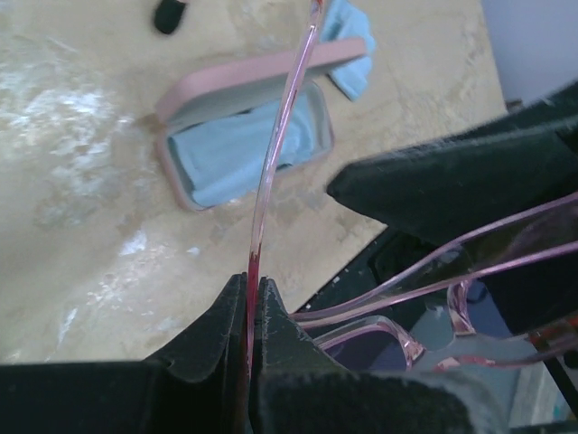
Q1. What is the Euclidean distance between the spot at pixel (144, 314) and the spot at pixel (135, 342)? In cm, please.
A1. 2.1 centimetres

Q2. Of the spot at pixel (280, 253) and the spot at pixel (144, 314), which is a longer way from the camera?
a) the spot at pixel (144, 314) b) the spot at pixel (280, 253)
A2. b) the spot at pixel (280, 253)

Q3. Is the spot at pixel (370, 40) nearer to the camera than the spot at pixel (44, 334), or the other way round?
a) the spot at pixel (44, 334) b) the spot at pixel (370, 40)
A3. a) the spot at pixel (44, 334)

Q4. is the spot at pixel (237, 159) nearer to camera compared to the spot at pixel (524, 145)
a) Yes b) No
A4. b) No

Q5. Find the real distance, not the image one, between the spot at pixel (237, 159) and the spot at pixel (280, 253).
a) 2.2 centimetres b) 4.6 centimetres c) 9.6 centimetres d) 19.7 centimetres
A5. c) 9.6 centimetres

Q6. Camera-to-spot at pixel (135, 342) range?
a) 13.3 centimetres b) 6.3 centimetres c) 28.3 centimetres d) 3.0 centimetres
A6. c) 28.3 centimetres

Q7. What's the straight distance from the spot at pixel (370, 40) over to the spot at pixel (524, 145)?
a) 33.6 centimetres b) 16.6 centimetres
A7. a) 33.6 centimetres

